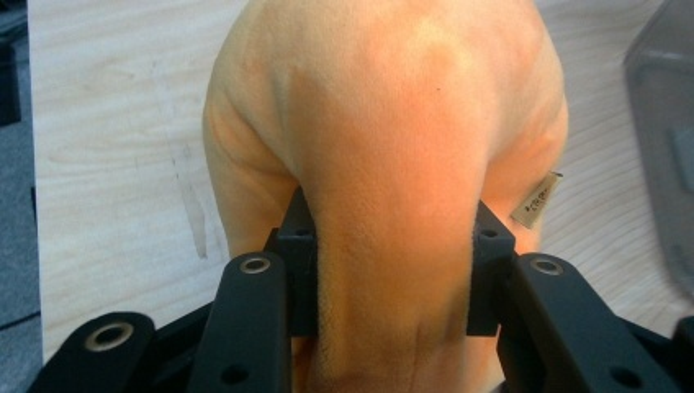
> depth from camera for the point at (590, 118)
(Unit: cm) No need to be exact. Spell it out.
twenty-four centimetres
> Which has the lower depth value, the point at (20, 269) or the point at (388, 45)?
the point at (388, 45)
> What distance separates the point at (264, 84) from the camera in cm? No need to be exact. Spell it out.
eight centimetres
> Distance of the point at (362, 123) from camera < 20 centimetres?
yes
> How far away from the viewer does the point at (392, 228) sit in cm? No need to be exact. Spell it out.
seven centimetres
